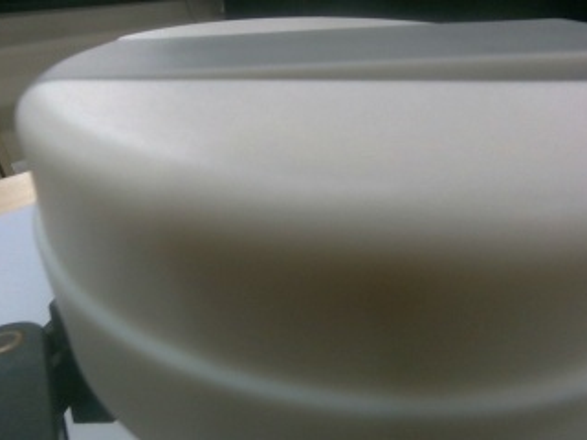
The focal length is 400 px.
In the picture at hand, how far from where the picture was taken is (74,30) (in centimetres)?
123.0

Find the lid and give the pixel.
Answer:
(351, 228)

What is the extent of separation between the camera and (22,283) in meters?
0.21

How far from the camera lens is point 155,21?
1420 mm

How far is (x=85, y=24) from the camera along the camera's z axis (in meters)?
1.25

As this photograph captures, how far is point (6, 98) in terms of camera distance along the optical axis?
116.5 centimetres

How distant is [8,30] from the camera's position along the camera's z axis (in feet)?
3.63

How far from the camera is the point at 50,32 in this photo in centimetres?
118.5
